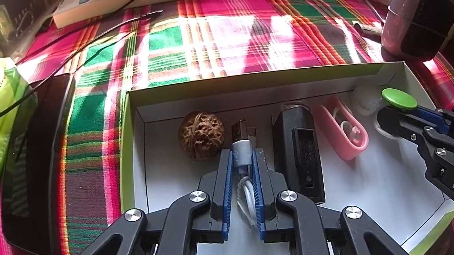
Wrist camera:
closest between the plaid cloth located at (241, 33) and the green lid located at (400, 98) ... green lid
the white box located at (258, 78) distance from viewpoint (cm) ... 13
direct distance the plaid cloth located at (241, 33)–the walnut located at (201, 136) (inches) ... 5
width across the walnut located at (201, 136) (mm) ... 28
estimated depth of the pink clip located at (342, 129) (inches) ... 5
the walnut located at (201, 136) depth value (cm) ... 11
